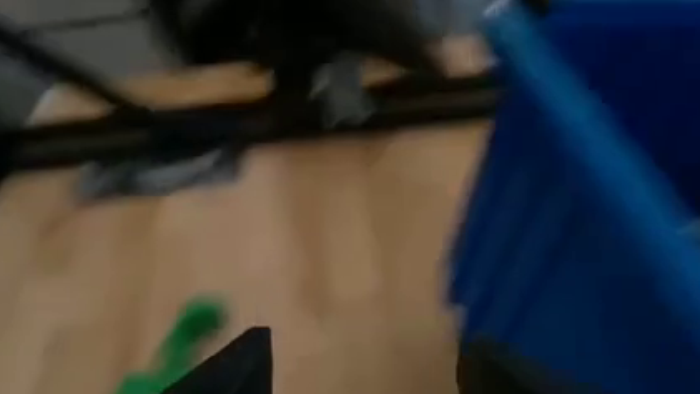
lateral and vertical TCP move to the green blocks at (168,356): 12.9 cm left and 17.4 cm down
